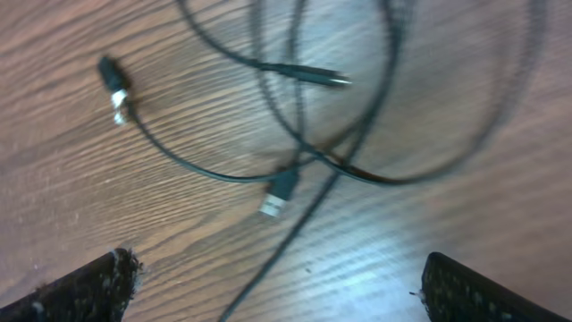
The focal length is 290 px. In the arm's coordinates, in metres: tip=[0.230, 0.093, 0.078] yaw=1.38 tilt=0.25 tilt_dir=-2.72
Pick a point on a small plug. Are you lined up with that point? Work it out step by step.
Small plug: at (279, 195)
Where the gripper would land: (305, 182)
Offset right in the picture ~ -0.015 m
Offset up in the picture ~ -0.006 m
Picture right, in the arm's axes = (cos(yaw), sin(yaw)) = (cos(1.38), sin(1.38)) = (0.190, 0.982)
Picture up, in the arm's axes = (-sin(yaw), cos(yaw)) = (-0.982, 0.190)
Move = offset right * picture right + offset up * picture up = -0.015 * (0.190, 0.982) + (-0.006) * (-0.982, 0.190) = (0.003, -0.016) m
New position = tip + move = (0.230, 0.093) + (0.003, -0.016) = (0.233, 0.077) m
Distance to move = sqrt(0.003**2 + (-0.016)**2) = 0.016 m
Lined up (within 0.02 m)? 0.016 < 0.02, so yes
